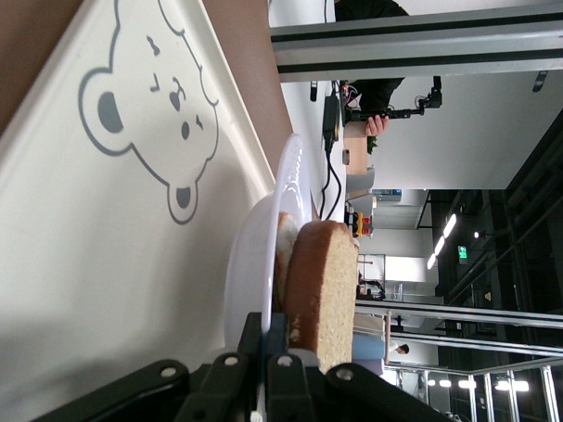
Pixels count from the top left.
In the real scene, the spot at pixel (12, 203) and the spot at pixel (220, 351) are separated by 3 in, point to point.
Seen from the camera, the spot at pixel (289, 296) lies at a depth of 7 in.
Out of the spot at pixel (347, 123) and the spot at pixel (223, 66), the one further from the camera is the spot at pixel (347, 123).
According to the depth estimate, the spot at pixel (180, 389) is 4 in from the camera.
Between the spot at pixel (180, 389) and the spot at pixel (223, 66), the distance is 8 in.
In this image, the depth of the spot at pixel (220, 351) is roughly 5 in.
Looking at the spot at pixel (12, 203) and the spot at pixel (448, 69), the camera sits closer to the spot at pixel (12, 203).
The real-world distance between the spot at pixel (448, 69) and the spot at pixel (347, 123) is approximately 45 in.
